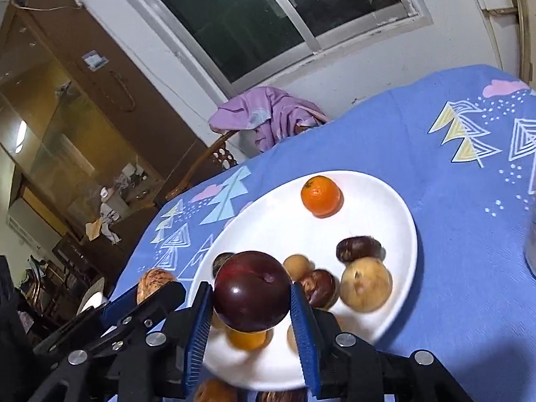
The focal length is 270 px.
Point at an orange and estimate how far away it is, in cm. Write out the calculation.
Location: (321, 197)
Endpoints: (306, 181), (336, 211)
Size in the image = sqrt((336 - 306)**2 + (211 - 181)**2) = 42 px
True size ~ 4.9 cm
Depth = focal length * true size / size in the image = 270 * 4.9 / 42 = 31.5 cm
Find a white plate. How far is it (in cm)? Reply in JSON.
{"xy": [275, 224], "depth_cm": 35.0}
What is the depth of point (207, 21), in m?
1.112
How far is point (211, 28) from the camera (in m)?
1.142
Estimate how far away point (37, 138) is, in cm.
120.9
